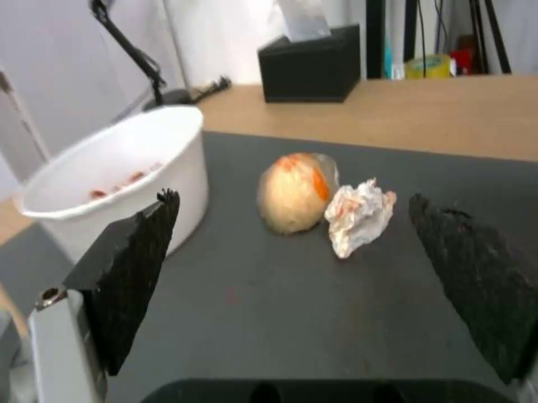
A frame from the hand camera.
How wide is the white tissue at pixel (359, 213), so I know how far to open the claw? Answer: 5.8 centimeters
Checking: how far is the white tissue at pixel (359, 213) from my camera right now? Answer: 26.8 centimeters
